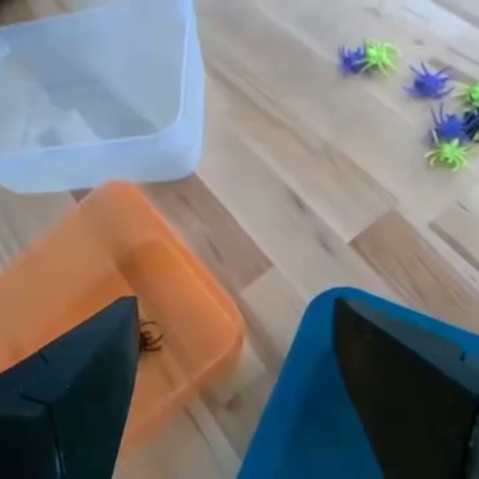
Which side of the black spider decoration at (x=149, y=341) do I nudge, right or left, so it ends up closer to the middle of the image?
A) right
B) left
B)

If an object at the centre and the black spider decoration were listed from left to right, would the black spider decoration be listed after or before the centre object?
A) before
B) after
A)

